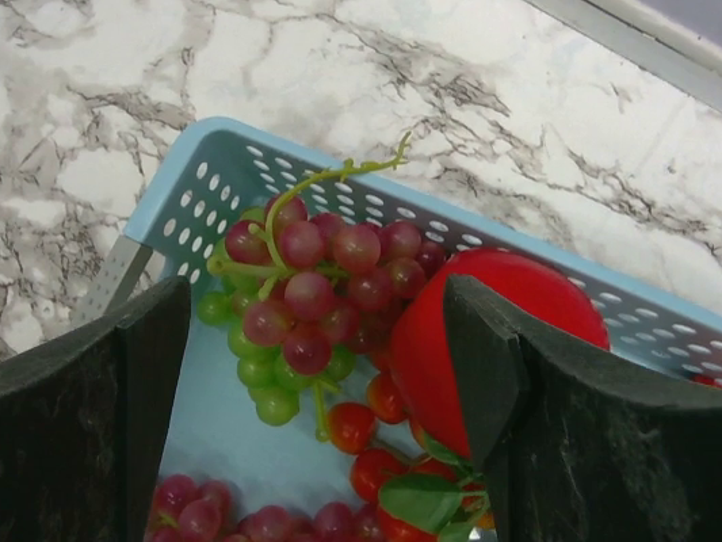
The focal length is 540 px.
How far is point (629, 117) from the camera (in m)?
0.308
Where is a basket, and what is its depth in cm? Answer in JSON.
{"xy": [224, 165], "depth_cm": 24.9}
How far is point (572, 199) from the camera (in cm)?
29.7
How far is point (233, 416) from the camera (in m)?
0.277
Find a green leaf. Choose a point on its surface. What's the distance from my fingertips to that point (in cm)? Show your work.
Where the fingertips would meet: at (315, 285), depth: about 14.9 cm
Green leaf: at (420, 500), depth: about 20.8 cm
Forward = object depth - fingertip depth = 20.8 - 14.9 = 5.9 cm
Right of the fingertips: about 3.8 cm
Down from the fingertips: about 9.2 cm
Distance = sqrt(forward^2 + right^2 + down^2) = sqrt(5.9^2 + 3.8^2 + 9.2^2) = 11.6 cm
